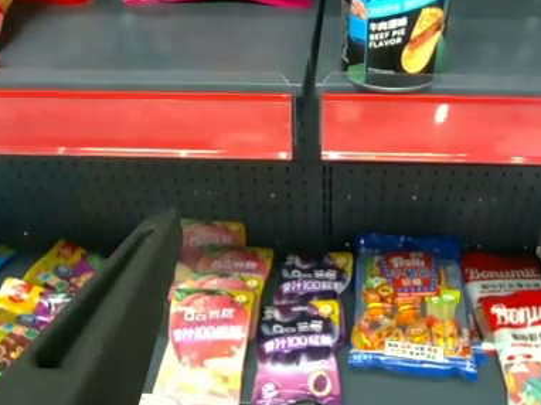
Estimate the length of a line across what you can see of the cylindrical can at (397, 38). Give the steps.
Actual size ≈ 5.9 cm
Edge pixels: (343, 38), (443, 38)
Apparent size = 443 − 343 = 100 px
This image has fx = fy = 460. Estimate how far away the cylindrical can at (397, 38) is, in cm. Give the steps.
Distance from the camera = focal length × actual size / apparent size = 460 × 5.9 / 100 = 27.1 cm
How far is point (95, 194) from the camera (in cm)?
70.6
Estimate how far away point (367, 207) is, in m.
0.710
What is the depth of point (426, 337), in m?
0.601
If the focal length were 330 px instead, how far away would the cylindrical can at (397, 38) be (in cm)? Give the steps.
Distance from the camera = focal length × actual size / apparent size = 330 × 5.9 / 100 = 19.5 cm
